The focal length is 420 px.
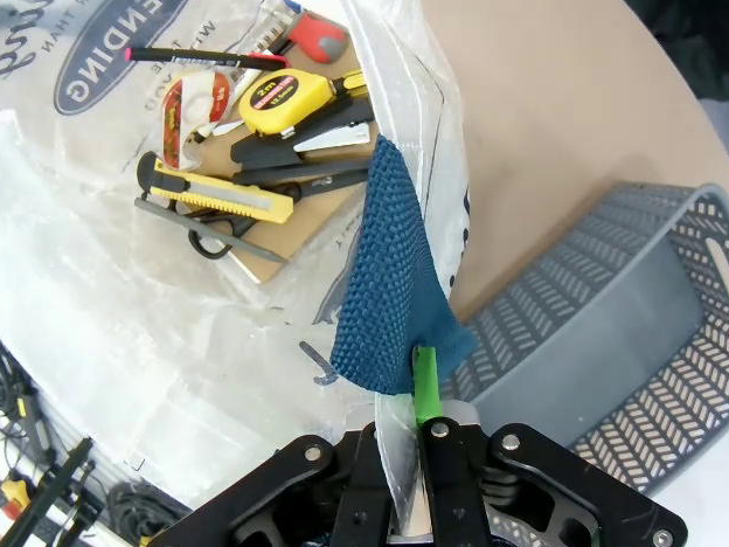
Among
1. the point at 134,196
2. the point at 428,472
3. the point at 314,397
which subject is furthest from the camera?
the point at 314,397

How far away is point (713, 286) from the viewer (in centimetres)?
30.0

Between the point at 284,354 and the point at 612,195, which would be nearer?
the point at 612,195

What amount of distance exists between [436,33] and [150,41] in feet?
0.855

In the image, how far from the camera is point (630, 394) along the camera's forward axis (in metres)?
0.400

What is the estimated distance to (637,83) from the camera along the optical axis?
0.307 metres

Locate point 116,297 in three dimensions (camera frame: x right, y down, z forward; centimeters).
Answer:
(-26.4, 2.4, 39.5)

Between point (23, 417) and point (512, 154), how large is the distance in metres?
0.960

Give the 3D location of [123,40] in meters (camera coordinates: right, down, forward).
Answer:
(-0.233, -0.226, 0.316)

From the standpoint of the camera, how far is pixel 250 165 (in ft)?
1.005

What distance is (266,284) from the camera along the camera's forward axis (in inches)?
15.04

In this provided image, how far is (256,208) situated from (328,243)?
0.076m

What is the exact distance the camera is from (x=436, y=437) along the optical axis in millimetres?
97

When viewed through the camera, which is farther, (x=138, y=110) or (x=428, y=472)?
(x=138, y=110)

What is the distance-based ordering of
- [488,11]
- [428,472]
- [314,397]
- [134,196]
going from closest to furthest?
[428,472] < [488,11] < [134,196] < [314,397]

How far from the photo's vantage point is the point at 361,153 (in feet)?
1.050

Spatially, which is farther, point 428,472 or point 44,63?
point 44,63

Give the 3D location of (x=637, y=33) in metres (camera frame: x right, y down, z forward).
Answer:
(0.256, -0.228, 0.292)

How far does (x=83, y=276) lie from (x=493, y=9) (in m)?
0.483

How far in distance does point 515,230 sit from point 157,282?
1.133ft

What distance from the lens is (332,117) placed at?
0.290 m

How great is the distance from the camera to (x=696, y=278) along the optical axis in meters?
0.333

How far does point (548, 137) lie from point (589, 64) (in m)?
0.083
